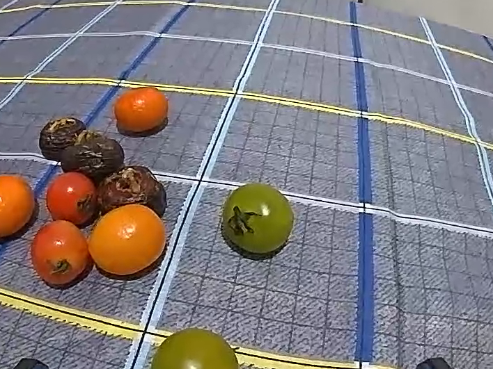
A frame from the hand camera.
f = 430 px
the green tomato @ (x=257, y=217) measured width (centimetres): 3.7
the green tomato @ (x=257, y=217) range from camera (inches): 8.3
